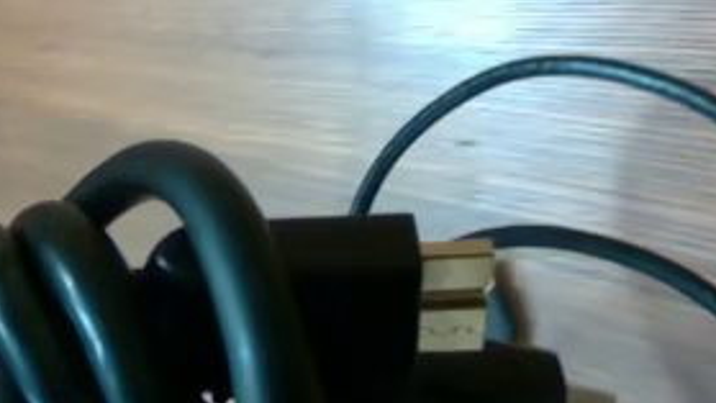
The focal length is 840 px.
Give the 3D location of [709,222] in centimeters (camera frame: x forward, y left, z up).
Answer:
(27.2, -10.7, -0.6)

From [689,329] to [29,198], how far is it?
42.8cm

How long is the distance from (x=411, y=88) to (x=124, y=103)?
0.204 meters

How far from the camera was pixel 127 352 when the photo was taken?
0.245 ft

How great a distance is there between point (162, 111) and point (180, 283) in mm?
381

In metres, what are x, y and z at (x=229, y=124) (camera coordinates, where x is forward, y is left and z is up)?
(0.413, 0.065, 0.039)

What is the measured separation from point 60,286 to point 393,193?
27.5cm

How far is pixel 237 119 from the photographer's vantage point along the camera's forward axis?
0.408 metres

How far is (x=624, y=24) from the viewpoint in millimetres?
285

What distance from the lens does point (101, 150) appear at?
0.487 meters

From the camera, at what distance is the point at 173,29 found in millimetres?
439

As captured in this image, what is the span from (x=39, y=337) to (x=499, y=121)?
0.843 ft

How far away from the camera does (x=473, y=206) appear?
1.066 feet

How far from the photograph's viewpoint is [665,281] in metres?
0.280

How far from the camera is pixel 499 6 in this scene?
0.313m

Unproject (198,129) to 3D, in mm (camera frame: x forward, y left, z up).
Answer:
(428, 84, 38)

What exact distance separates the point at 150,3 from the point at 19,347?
405 millimetres

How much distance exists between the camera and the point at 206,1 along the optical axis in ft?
1.380
